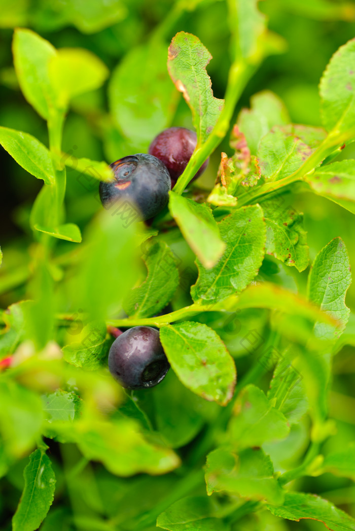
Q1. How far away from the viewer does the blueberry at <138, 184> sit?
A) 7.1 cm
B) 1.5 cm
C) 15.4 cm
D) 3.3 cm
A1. A) 7.1 cm

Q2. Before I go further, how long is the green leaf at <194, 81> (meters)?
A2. 0.012 m

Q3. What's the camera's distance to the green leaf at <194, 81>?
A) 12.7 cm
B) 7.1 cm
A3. B) 7.1 cm

